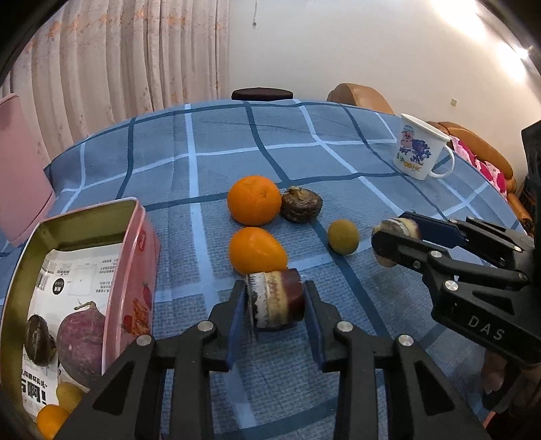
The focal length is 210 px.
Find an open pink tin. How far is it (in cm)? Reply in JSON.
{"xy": [134, 271], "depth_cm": 10.7}
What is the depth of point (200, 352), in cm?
6.2
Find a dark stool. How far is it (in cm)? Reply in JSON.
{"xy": [262, 93], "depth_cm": 167.2}
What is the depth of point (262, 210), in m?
0.168
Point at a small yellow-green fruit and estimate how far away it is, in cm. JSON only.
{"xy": [343, 236], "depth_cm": 15.9}
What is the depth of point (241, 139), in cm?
30.2
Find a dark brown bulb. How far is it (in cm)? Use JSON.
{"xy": [302, 205], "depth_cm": 18.1}
